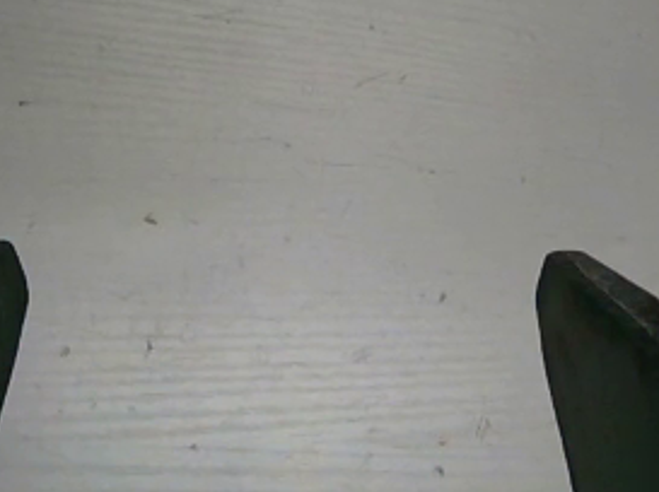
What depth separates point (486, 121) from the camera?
29.8 centimetres

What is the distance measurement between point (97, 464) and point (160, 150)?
0.090 metres

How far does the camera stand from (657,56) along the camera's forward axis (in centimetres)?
31.6

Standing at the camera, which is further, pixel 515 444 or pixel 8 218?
pixel 515 444

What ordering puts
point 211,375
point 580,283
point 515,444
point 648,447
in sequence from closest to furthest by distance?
1. point 648,447
2. point 580,283
3. point 211,375
4. point 515,444

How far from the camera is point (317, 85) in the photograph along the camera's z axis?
0.279 metres

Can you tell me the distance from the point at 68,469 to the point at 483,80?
16.9 cm

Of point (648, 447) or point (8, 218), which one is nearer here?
point (648, 447)

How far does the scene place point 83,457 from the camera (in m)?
0.270

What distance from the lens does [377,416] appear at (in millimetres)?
297

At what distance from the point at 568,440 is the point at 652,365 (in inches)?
1.55

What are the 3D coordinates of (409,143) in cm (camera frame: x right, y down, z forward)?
(2.4, -3.2, 29.0)

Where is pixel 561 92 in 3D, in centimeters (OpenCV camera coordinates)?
(7.5, -5.0, 30.5)

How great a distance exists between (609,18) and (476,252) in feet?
0.294

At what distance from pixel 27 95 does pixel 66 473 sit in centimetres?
10.6

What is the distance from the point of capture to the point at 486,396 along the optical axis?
1.014ft

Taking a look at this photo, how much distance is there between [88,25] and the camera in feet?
0.838

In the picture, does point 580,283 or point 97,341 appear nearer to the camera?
point 580,283

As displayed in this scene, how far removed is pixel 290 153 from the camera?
0.279m

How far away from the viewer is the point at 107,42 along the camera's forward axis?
0.258 meters

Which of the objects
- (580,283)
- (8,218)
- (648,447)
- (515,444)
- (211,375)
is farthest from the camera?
(515,444)

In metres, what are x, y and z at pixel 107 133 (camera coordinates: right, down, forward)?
(-0.062, -0.031, 0.261)

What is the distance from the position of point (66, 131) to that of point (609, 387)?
182mm
